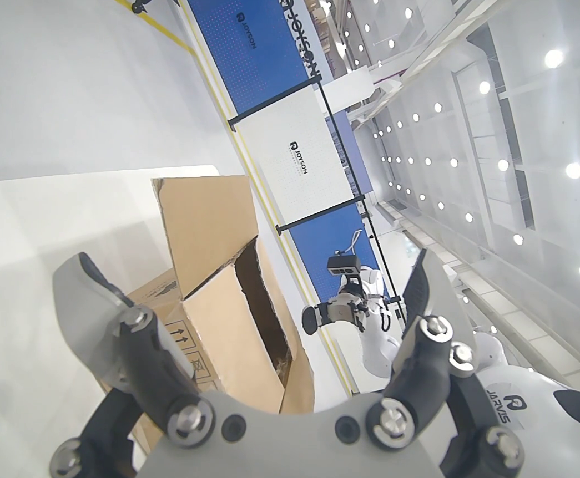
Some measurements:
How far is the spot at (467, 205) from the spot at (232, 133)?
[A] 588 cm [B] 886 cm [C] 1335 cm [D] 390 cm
A
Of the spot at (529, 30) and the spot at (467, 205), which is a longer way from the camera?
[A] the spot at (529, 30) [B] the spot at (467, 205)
B
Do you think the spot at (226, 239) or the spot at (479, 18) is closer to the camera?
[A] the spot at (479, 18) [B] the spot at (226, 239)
B
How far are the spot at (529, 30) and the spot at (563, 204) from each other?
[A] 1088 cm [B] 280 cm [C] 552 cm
B
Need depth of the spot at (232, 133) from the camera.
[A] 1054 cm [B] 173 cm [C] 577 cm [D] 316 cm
D
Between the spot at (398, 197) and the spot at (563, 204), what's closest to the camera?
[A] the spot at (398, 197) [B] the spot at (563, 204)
B
